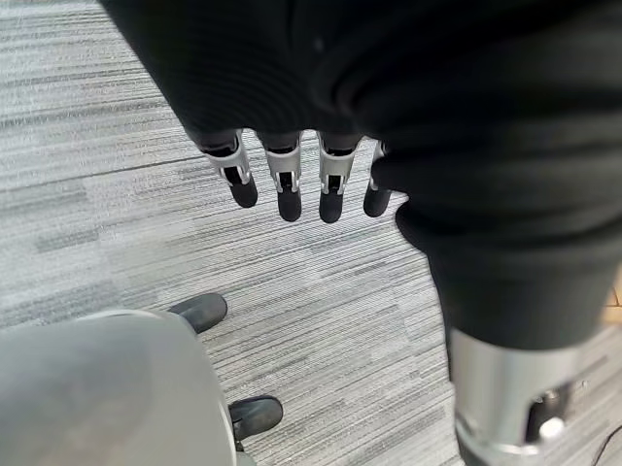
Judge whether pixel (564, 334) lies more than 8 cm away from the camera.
No.
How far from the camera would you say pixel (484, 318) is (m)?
The depth is 0.067 m.
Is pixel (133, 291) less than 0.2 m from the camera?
No.
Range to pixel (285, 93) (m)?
0.070 m.
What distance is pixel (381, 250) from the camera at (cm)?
Somewhere near 63.7 cm.
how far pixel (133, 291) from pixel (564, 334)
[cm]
About 56.1 cm.
